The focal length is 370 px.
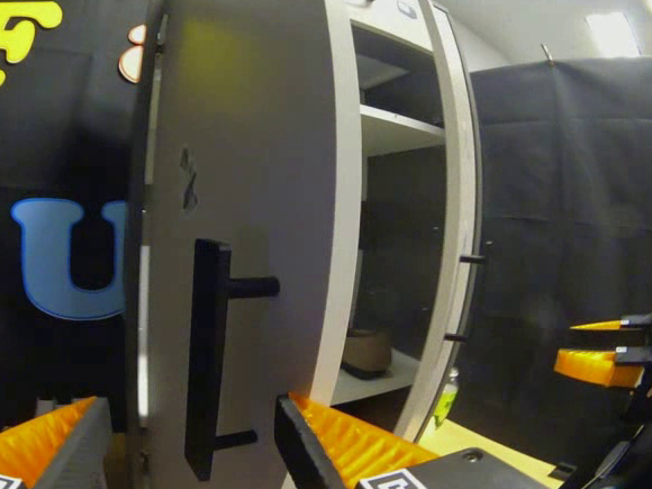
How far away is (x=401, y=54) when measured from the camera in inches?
22.61

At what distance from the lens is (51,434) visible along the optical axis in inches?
3.14

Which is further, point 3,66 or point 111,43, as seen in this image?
point 111,43

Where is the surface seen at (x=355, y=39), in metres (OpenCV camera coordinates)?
(0.084, -0.386, 0.529)

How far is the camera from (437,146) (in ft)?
2.12

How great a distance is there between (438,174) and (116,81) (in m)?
0.78

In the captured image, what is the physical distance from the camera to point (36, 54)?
529 mm

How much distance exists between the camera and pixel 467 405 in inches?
45.57

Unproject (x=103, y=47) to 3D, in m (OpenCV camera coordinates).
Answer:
(-0.507, -0.582, 0.651)

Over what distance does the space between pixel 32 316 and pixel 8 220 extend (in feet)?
0.88

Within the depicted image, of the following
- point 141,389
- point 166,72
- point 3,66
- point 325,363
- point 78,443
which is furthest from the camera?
point 3,66

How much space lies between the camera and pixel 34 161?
578 mm

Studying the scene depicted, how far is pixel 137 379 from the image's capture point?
1.153 ft

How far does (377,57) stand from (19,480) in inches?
29.55

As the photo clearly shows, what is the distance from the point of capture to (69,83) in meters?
0.60

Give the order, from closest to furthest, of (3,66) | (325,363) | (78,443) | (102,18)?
1. (78,443)
2. (325,363)
3. (3,66)
4. (102,18)

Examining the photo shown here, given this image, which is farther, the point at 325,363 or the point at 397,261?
the point at 397,261

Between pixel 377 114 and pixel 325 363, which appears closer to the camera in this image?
pixel 325 363

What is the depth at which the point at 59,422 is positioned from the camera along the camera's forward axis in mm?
89

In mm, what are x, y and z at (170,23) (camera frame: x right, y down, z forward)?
(-156, -302, 321)

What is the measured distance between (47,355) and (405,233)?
887mm

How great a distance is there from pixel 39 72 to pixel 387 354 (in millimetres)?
994

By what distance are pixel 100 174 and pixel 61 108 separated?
0.703 ft
